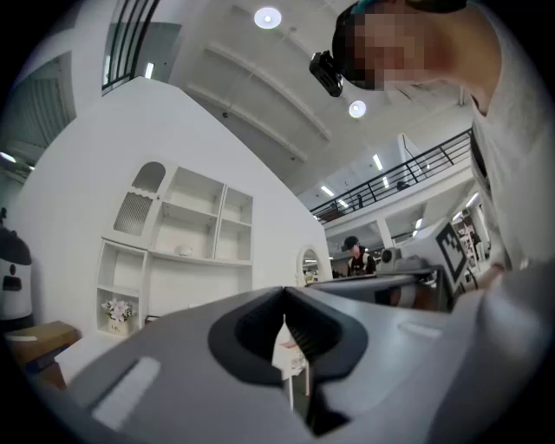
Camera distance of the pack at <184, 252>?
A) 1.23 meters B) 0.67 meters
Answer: B
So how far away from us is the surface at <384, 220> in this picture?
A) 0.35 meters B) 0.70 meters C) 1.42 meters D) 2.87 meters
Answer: D
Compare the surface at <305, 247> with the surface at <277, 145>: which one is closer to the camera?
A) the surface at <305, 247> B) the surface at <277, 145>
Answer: A
